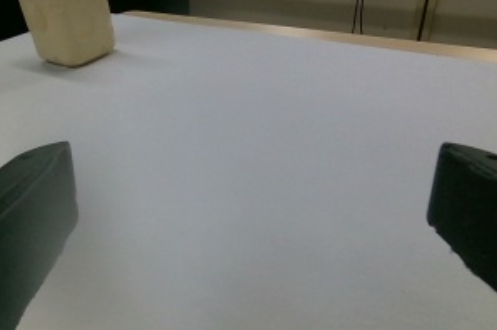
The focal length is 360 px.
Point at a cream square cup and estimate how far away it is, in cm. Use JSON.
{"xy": [65, 10], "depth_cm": 40.6}
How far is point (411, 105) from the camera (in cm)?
30.1
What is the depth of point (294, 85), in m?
0.352
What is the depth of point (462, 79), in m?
0.333
